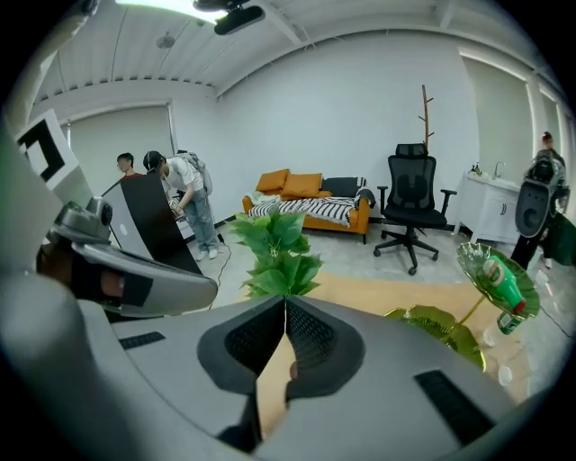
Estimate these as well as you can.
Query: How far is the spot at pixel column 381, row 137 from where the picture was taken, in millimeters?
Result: I'd estimate 1280 mm.
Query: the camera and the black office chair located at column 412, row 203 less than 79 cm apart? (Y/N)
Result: N.
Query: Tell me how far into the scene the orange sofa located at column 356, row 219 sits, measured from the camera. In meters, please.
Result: Depth: 1.250 m.
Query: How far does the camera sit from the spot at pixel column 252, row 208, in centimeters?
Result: About 201.0 cm from the camera.
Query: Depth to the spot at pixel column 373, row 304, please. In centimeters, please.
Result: Somewhere near 33.9 cm.
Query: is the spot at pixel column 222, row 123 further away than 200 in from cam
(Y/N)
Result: N.
